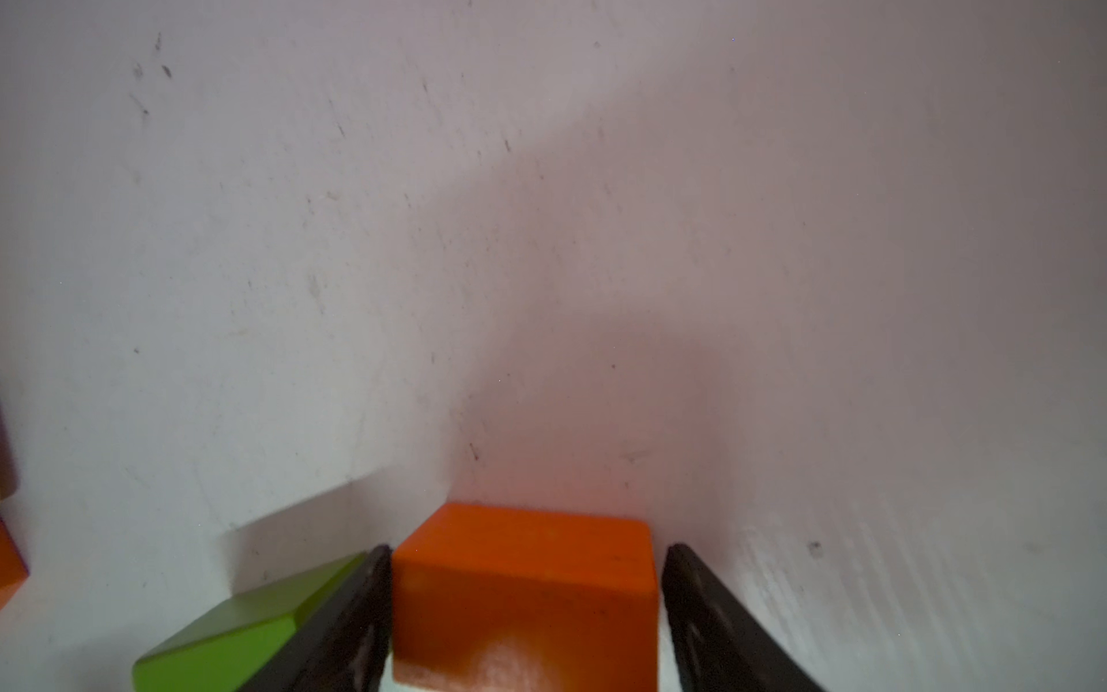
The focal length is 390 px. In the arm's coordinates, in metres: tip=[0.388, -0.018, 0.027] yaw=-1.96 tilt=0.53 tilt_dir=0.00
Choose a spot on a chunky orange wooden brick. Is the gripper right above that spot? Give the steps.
Chunky orange wooden brick: at (520, 575)
Spot straight below the gripper: (539, 566)
Error right in the picture ~ -0.001 m
Error up in the picture ~ 0.005 m, after correcting for the viewing angle (in raw pixels, the point is below the landing spot)
Picture right, in the arm's axes = (cos(yaw), sin(yaw)) = (cos(-1.96), sin(-1.96)) = (-0.379, -0.925)
Picture up, in the arm's axes = (-sin(yaw), cos(yaw)) = (0.925, -0.379)
Move = error right * picture right + error up * picture up = -0.001 * (-0.379, -0.925) + 0.005 * (0.925, -0.379) = (0.005, -0.001) m
New position = tip + move = (0.388, -0.018) + (0.005, -0.001) = (0.393, -0.019) m
Distance to move = sqrt(0.005**2 + (-0.001)**2) = 0.005 m
Lined up (within 0.02 m)? 0.005 < 0.02, so yes
